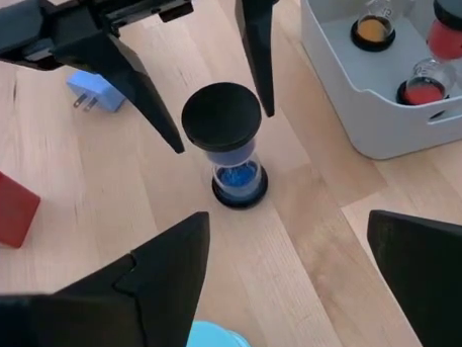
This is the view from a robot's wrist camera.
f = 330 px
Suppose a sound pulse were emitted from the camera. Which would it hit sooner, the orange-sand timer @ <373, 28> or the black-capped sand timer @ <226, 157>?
the black-capped sand timer

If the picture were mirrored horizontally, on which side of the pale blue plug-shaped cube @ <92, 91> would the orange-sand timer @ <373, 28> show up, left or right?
left

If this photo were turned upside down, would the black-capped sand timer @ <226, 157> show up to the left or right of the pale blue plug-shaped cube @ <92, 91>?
left

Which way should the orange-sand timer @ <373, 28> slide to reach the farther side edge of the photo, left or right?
left

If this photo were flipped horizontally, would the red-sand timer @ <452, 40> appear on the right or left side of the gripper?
left

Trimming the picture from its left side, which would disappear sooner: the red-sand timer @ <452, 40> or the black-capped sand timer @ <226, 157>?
the black-capped sand timer

